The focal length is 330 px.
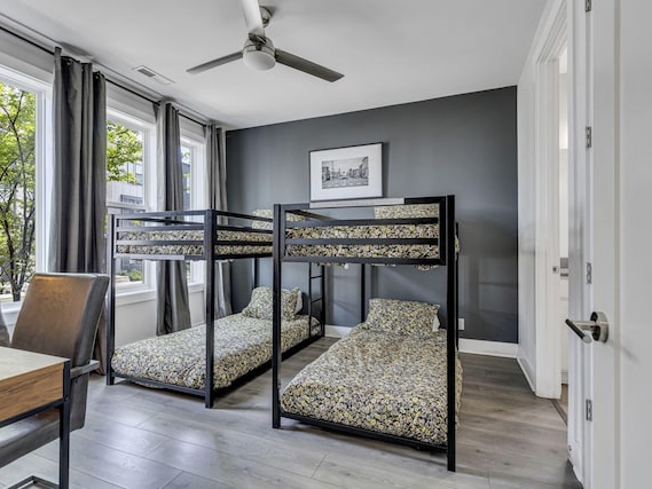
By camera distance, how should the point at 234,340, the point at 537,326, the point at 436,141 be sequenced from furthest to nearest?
the point at 436,141, the point at 234,340, the point at 537,326

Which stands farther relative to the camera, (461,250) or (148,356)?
(461,250)

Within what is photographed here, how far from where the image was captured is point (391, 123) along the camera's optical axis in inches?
143

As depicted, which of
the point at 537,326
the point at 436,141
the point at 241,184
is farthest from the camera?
the point at 241,184

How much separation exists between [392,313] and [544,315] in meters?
1.32

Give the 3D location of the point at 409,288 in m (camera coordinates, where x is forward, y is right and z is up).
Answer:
(3.56, 0.91, -0.47)

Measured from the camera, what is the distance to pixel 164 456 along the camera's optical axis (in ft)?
5.66

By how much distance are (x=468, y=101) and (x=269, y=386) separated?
129 inches

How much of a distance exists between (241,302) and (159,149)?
7.02 feet

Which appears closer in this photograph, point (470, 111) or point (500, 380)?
point (500, 380)

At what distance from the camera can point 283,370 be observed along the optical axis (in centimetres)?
290

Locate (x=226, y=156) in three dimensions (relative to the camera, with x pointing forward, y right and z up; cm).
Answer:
(449, -136, 121)

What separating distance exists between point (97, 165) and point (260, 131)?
198cm

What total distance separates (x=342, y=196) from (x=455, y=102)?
153 cm

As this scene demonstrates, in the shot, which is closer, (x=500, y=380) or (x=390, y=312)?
(x=500, y=380)

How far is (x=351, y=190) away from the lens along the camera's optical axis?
12.4 ft

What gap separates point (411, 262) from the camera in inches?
69.3

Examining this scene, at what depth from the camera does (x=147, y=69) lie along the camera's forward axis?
114 inches

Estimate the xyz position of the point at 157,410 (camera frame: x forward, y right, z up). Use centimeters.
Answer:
(222, -113, -112)

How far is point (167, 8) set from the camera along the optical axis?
214 centimetres

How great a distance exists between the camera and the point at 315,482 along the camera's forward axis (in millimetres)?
1525

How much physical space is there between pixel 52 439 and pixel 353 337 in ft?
7.05

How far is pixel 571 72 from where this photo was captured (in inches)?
63.8
